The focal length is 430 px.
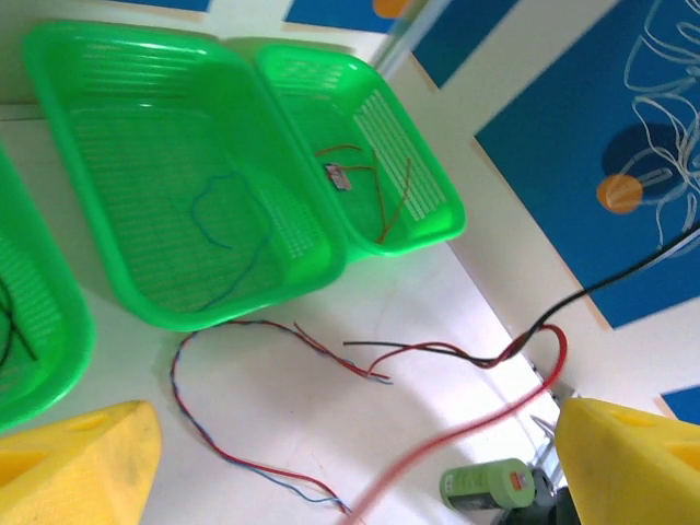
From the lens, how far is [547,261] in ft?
2.51

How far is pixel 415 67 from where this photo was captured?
0.83 m

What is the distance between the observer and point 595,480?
0.266 ft

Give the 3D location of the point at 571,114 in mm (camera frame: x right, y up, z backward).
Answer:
(349, 233, -674)

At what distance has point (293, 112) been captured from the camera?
73.5 cm

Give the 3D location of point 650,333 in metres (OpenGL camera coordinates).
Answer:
(0.483, -0.115, -0.686)

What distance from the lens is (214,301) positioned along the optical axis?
1.637ft

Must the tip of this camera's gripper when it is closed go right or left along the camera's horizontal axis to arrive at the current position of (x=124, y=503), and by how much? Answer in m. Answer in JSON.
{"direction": "left", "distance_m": 0.045}

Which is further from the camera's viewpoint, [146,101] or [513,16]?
[513,16]

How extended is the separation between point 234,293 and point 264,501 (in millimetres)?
227

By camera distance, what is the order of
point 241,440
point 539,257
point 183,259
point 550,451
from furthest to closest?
point 539,257 > point 550,451 > point 183,259 > point 241,440

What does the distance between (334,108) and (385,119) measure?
103mm

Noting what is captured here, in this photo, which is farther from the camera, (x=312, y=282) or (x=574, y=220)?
(x=574, y=220)

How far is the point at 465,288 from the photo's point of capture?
0.77 metres

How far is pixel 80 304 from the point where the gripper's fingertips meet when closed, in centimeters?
32.4

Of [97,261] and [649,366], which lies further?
[649,366]

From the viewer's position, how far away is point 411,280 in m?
0.70

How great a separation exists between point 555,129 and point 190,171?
56.8 centimetres

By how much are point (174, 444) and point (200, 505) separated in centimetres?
6.1

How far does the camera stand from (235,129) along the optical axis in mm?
608

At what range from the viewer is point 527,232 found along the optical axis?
2.543ft

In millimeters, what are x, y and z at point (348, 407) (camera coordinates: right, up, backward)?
(-3, -179, -529)

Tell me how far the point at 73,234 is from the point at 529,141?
26.86 inches

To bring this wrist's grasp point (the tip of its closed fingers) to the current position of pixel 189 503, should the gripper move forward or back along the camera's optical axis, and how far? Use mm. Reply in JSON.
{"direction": "forward", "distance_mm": 300}

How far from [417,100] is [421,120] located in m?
0.04

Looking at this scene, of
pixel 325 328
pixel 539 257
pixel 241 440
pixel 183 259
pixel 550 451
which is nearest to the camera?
pixel 241 440

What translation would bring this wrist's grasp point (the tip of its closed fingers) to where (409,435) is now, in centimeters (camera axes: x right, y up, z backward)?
(7.5, -19.1, -46.2)
